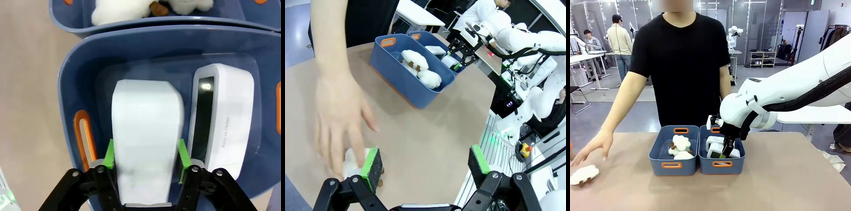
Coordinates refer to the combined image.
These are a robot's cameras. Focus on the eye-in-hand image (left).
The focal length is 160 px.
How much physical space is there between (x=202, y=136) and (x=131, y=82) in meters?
0.10

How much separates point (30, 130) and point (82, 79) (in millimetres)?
143

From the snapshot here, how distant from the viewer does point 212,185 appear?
0.299 ft

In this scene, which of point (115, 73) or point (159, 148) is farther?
point (115, 73)

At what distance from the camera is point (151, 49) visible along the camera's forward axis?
6.40 inches

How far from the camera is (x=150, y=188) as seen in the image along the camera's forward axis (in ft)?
0.42

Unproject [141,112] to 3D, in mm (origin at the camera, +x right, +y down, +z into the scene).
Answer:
(1, 2, 108)

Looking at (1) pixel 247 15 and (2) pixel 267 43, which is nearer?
(2) pixel 267 43

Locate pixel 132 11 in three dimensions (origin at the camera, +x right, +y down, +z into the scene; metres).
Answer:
(-0.010, -0.107, 0.153)

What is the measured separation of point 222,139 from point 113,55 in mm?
143

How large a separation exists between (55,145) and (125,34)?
0.19 m

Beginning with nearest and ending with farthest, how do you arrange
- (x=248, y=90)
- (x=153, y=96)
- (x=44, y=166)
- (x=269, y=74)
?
(x=153, y=96), (x=248, y=90), (x=269, y=74), (x=44, y=166)

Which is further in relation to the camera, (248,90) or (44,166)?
(44,166)

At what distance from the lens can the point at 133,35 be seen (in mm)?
121

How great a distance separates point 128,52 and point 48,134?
0.17 meters

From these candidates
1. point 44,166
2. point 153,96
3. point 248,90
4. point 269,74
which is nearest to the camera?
point 153,96

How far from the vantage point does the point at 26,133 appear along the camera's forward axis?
8.27 inches

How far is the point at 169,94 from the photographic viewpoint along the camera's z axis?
113mm

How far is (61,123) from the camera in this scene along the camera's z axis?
0.21 meters

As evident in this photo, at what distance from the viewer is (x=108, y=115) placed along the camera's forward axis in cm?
20.6

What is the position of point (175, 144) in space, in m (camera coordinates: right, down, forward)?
(0.026, 0.027, 0.116)

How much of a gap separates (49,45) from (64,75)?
5.30 inches

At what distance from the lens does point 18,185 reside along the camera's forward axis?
0.22 metres
